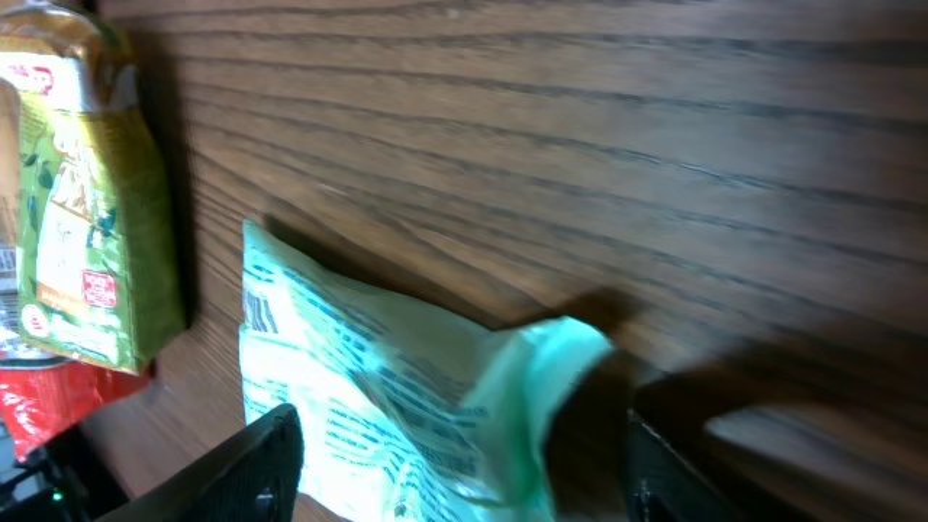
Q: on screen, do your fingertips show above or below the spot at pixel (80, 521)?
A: Above.
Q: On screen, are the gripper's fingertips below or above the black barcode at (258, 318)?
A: Below.
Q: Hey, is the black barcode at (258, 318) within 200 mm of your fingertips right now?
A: Yes.
